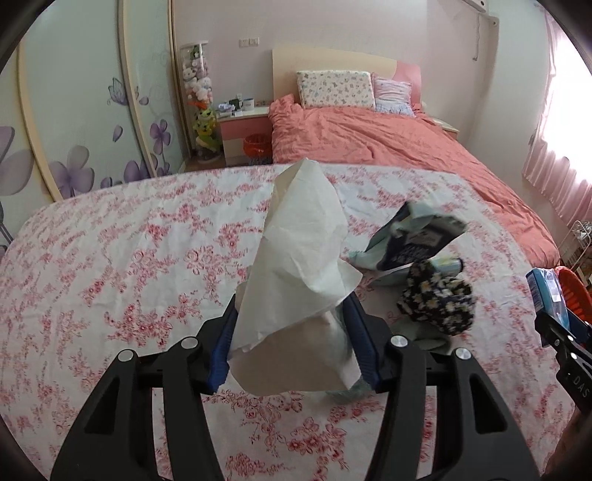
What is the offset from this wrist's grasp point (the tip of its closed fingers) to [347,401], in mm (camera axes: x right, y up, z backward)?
(39, -82, -4)

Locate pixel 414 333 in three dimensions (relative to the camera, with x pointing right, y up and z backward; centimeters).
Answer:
(9.0, -6.9, -14.5)

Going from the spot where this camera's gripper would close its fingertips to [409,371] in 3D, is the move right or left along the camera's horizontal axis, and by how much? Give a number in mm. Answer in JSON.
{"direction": "right", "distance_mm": 36}

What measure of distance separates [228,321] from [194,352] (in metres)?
0.02

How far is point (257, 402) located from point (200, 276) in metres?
0.13

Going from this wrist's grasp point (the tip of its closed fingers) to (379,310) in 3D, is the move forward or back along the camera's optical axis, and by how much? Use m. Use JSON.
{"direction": "forward", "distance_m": 0.059}

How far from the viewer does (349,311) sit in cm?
9.6

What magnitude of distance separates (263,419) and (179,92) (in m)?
2.34

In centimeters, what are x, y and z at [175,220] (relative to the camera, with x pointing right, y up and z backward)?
(-16.0, 2.9, -27.4)

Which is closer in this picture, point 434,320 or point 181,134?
point 434,320

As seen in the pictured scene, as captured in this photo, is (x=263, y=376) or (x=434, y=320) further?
(x=434, y=320)

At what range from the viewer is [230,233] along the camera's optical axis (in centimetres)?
25.6

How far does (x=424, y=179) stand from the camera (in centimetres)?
35.9

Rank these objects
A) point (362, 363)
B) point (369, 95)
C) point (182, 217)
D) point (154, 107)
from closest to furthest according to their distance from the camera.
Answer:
point (362, 363) < point (182, 217) < point (154, 107) < point (369, 95)

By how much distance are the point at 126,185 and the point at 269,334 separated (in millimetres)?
447

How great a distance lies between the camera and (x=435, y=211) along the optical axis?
0.13m

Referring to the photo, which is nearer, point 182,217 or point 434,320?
point 434,320

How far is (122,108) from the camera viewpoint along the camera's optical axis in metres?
0.89

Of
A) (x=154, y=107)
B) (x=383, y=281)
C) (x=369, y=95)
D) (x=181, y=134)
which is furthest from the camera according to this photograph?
(x=181, y=134)

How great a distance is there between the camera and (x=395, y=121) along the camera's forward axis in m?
1.52

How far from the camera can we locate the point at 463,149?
128.9 centimetres

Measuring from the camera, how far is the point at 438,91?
180.6 cm

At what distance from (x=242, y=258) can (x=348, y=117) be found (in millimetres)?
1639

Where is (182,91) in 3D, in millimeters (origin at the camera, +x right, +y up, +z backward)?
(-1029, 1378, -1578)

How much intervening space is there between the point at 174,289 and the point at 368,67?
2.33m

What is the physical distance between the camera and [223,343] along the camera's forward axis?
7.9 cm

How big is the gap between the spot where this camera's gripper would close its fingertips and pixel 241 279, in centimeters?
9.6
